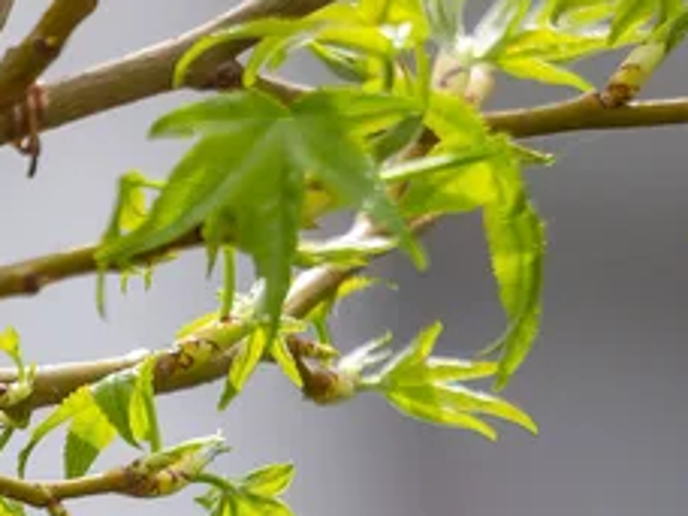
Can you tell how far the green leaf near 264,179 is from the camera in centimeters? 65.1
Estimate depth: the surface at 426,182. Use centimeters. 68.0
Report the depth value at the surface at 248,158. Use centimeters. 65.4
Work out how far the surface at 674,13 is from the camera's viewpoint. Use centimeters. 71.2
